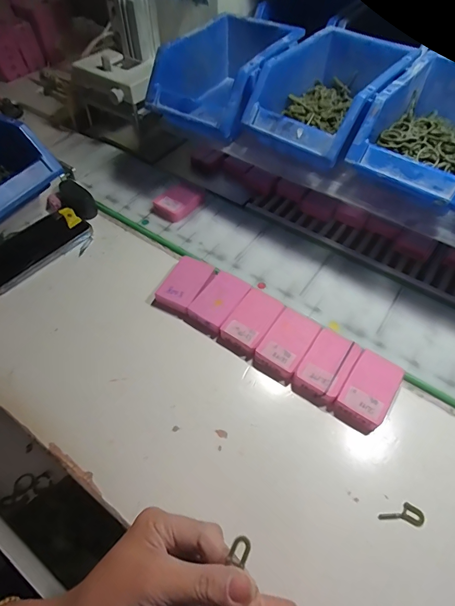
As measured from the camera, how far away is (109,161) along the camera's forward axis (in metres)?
0.585

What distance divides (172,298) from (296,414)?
185 mm

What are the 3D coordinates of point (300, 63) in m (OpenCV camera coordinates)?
(0.088, -0.289, 0.434)

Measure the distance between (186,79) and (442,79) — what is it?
11.93 inches

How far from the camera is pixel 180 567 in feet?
0.723

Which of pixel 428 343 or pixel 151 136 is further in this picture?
pixel 151 136

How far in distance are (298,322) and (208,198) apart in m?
0.252

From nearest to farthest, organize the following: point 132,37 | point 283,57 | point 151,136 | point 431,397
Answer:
1. point 431,397
2. point 283,57
3. point 132,37
4. point 151,136

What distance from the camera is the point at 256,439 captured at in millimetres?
341

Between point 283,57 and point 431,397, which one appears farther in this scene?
point 283,57

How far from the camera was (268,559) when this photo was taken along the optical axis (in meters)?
0.299

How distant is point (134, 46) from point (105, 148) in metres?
0.156

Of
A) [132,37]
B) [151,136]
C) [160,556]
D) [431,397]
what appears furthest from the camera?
[151,136]

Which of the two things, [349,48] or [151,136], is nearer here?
[349,48]

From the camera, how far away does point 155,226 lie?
1.633ft

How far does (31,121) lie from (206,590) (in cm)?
81.3

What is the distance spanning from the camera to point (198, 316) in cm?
40.2

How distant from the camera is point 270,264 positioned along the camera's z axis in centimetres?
45.6

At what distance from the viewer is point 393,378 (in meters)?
0.356

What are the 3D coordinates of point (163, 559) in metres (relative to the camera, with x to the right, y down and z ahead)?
(-0.040, 0.161, 0.226)

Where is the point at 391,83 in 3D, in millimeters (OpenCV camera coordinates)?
(165, -221, 361)

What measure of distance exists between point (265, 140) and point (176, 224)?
0.159 metres

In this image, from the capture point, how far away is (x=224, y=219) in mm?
509
